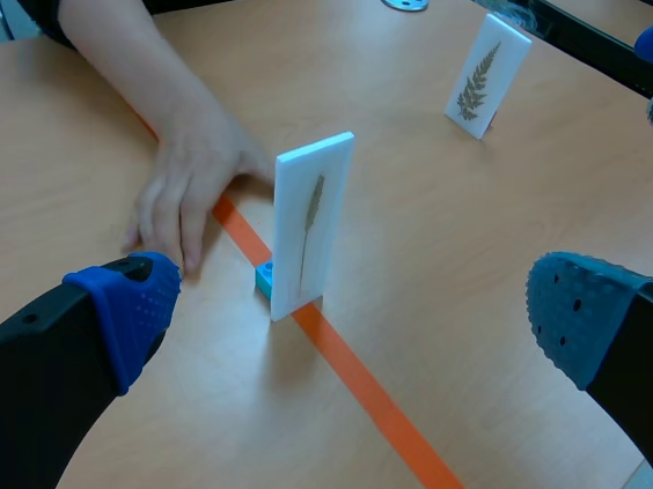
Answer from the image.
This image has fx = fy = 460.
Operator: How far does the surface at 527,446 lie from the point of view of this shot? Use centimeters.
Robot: 29.3
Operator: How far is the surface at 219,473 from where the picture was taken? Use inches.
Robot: 10.2
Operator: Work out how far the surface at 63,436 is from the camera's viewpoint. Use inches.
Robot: 3.1
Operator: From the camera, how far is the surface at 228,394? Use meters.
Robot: 0.288
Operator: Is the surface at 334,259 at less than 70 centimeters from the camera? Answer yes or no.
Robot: Yes.
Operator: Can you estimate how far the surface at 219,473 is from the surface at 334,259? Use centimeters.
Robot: 17.5
